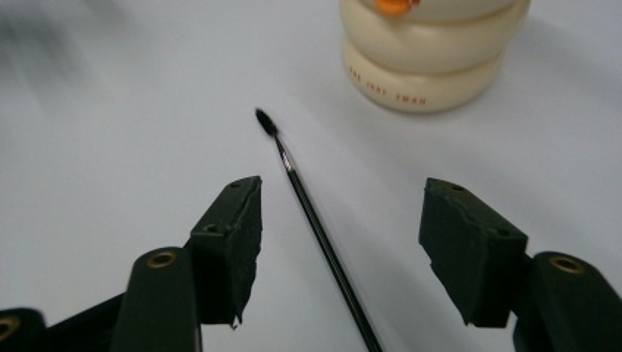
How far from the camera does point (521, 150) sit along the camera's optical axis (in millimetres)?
184

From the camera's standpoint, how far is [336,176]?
7.57 inches

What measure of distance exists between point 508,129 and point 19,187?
33.0 cm

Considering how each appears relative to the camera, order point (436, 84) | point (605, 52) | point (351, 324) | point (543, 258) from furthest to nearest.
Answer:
1. point (605, 52)
2. point (436, 84)
3. point (351, 324)
4. point (543, 258)

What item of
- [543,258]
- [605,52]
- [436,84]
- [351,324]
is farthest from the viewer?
[605,52]

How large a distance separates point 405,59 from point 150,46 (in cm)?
23.0

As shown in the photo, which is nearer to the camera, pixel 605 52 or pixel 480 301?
pixel 480 301

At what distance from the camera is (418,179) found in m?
0.184

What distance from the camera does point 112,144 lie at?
23.1cm

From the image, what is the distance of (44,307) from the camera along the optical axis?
7.06 inches

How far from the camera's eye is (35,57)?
0.970 feet

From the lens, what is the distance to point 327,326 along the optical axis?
0.154 metres

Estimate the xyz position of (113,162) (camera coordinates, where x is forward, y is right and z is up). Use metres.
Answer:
(0.223, -0.138, 0.010)

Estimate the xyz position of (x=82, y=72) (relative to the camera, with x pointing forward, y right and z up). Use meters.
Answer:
(0.277, -0.199, 0.090)

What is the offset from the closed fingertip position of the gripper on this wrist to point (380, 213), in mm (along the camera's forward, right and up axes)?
(65, 30, -14)

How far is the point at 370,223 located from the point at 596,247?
4.30 inches

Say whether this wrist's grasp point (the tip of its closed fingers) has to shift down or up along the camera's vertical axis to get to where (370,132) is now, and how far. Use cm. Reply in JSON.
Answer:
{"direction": "up", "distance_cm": 3.4}

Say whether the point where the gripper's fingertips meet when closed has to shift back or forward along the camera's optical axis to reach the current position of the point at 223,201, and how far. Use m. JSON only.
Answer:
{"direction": "back", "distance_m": 0.029}

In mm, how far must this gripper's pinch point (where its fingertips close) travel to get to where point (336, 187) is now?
77

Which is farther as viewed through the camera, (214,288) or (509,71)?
(509,71)

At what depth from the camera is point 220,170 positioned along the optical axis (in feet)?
0.676

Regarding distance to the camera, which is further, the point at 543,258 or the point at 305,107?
the point at 305,107

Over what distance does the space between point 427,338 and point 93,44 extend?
1.164ft

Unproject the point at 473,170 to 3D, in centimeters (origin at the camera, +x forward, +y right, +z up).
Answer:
(18.2, 9.3, 0.3)

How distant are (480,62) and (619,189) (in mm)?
99

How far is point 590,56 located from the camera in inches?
8.30

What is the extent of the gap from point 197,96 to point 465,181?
0.195 meters
